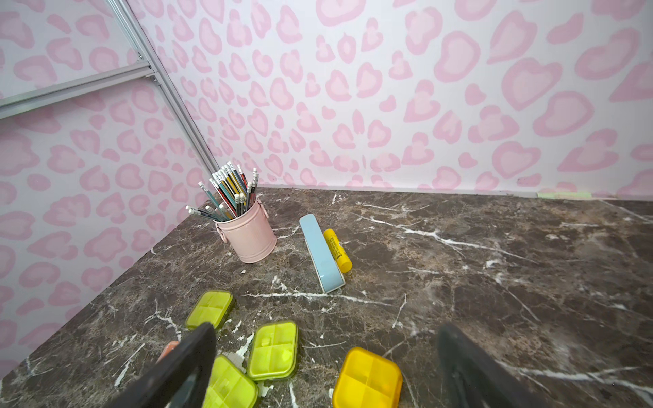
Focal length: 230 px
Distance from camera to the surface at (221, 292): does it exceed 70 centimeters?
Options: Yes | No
No
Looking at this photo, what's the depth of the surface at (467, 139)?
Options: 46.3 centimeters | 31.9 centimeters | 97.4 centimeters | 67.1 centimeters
46.3 centimeters
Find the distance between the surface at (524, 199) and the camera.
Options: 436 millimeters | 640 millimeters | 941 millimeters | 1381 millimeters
436 millimeters
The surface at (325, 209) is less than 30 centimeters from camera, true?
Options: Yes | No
No
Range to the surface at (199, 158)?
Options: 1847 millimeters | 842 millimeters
842 millimeters
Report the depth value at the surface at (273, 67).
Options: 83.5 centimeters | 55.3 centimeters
55.3 centimeters
